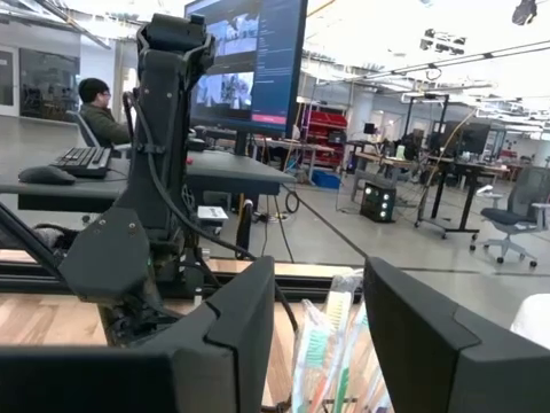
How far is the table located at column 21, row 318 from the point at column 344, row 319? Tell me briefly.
It's about 464 mm.
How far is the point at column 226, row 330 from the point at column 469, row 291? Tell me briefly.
It's about 3481 mm.
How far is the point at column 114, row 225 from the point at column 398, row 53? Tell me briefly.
It's about 5841 mm.
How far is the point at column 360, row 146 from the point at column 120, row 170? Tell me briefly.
It's about 4746 mm.
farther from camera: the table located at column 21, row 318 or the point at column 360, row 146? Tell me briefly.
The point at column 360, row 146 sits farther back.
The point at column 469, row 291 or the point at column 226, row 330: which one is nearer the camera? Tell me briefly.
That would be the point at column 226, row 330.
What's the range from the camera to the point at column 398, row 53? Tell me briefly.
Estimated at 5346 mm.
